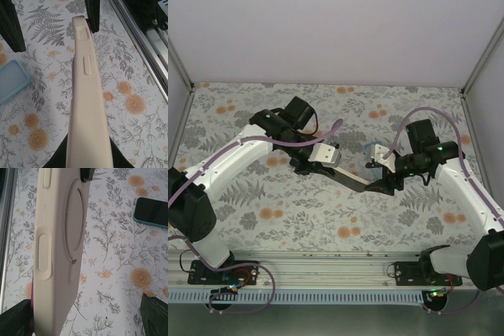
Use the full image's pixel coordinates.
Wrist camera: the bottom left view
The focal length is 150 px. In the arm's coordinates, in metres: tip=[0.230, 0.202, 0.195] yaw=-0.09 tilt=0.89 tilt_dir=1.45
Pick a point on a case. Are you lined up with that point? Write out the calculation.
Case: at (57, 238)
Where the gripper would land if lowered vertically: (89, 318)
Gap right in the picture ≈ -0.018 m
Gap up in the picture ≈ 0.030 m
Picture right, in the arm's axes = (cos(yaw), sin(yaw)) = (cos(-0.09), sin(-0.09)) = (0.996, -0.090)
Picture up, in the arm's axes = (-sin(yaw), cos(yaw)) = (0.090, 0.996)
Move = gap right × picture right + gap up × picture up = -0.018 × (0.996, -0.090) + 0.030 × (0.090, 0.996) = (-0.015, 0.032) m
New position = tip + move = (0.230, 0.202) + (-0.015, 0.032) = (0.215, 0.234) m
Distance to move = √((-0.015)² + 0.032²) = 0.035 m
Lined up (within 0.02 m)? 0.035 ≥ 0.02, so no
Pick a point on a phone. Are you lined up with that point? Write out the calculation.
Phone: at (46, 304)
Where the gripper would land if lowered vertically: (89, 318)
Gap right in the picture ≈ -0.023 m
Gap up in the picture ≈ -0.001 m
Picture right, in the arm's axes = (cos(yaw), sin(yaw)) = (cos(-0.09), sin(-0.09)) = (0.996, -0.090)
Picture up, in the arm's axes = (-sin(yaw), cos(yaw)) = (0.090, 0.996)
Move = gap right × picture right + gap up × picture up = -0.023 × (0.996, -0.090) + (-0.001) × (0.090, 0.996) = (-0.023, 0.001) m
New position = tip + move = (0.230, 0.202) + (-0.023, 0.001) = (0.207, 0.203) m
Distance to move = √((-0.023)² + 0.001²) = 0.023 m
Lined up (within 0.02 m)? 0.023 ≥ 0.02, so no
